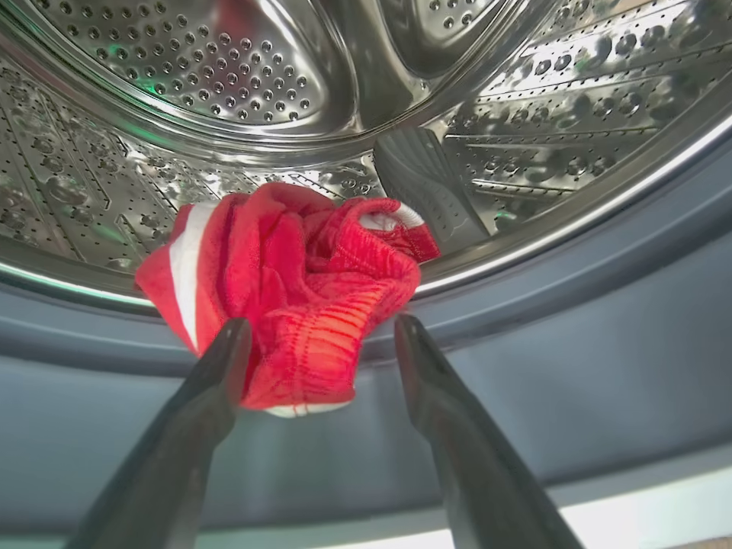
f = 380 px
Need depth of the surface at column 399, row 516 from the camera. Use a full sentence.
The surface at column 399, row 516 lies at roughly 13.9 cm from the camera.

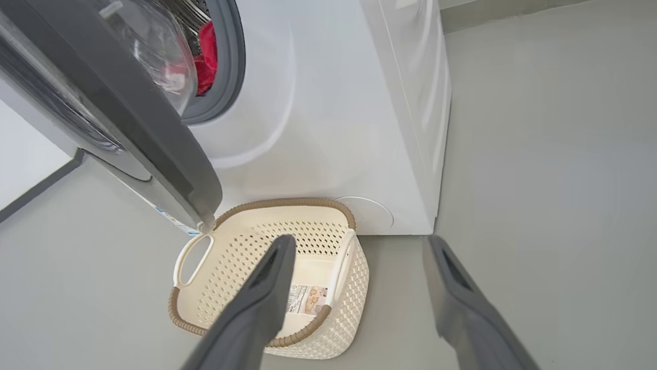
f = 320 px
Need depth of the surface at column 413, row 232 from the camera. Use a full sentence.
The surface at column 413, row 232 lies at roughly 53.8 cm from the camera.

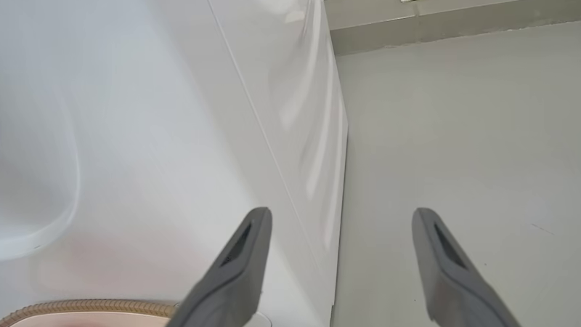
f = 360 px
Need depth of the surface at column 160, row 131 from the camera. Use a full sentence.
The surface at column 160, row 131 lies at roughly 21.6 cm from the camera.

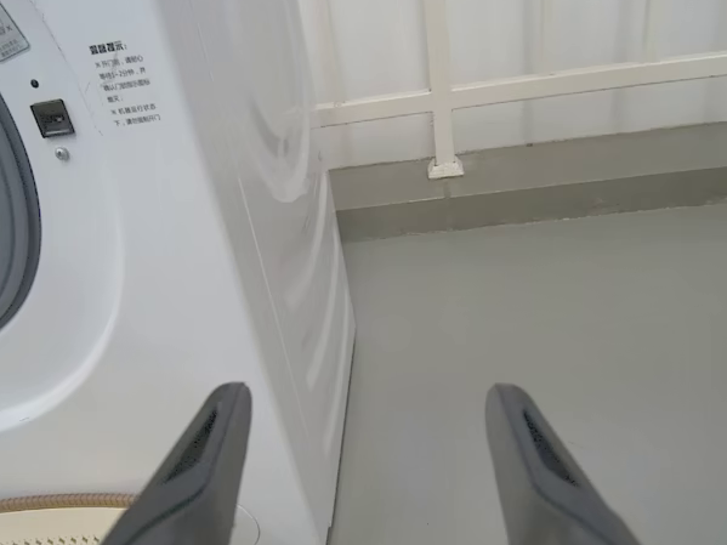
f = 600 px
Need depth of the surface at column 145, row 151 from the camera. Use a full sentence.
The surface at column 145, row 151 lies at roughly 37.6 cm from the camera.

